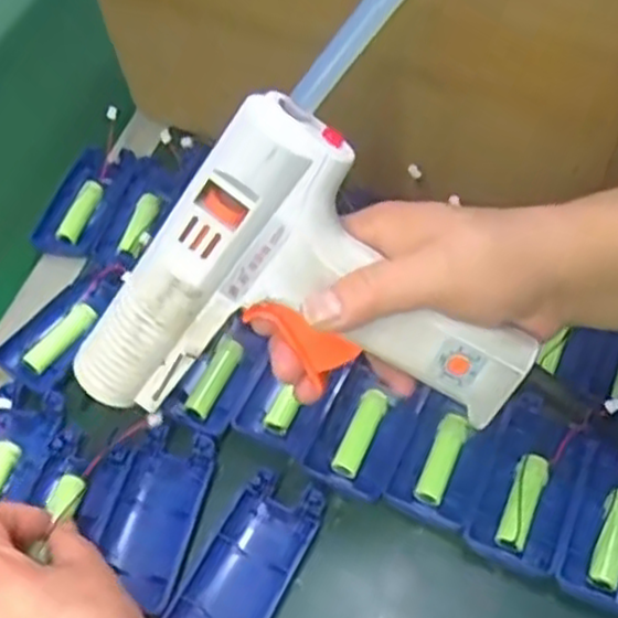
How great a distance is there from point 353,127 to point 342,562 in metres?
0.257

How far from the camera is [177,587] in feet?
1.302

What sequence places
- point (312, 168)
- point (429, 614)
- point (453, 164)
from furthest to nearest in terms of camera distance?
point (453, 164) → point (429, 614) → point (312, 168)

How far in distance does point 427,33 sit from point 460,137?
71 millimetres

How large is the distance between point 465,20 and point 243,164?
0.522 feet

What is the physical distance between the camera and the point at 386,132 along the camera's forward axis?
49.3 cm

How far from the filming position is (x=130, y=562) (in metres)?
0.412

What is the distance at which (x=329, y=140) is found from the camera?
32.7 centimetres

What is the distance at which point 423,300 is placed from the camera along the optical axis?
0.322 meters

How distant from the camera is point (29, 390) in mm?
466

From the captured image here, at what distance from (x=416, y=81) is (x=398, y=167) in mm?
66

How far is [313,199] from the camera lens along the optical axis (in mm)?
328

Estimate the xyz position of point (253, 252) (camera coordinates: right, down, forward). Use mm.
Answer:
(-24, -24, 347)

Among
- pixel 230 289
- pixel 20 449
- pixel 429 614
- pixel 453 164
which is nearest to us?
pixel 230 289

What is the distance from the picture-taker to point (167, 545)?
41.3cm

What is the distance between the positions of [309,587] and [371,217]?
18.8 cm

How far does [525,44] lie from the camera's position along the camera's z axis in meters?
0.400

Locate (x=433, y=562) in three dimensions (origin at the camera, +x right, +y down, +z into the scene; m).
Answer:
(0.063, 0.128, 0.412)

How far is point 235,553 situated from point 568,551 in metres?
0.165

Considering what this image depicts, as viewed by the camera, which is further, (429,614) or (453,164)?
(453,164)

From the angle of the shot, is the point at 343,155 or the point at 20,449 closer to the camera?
the point at 343,155

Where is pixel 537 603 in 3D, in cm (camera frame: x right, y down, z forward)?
(11.1, 14.2, 39.6)

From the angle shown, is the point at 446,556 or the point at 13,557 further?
the point at 446,556
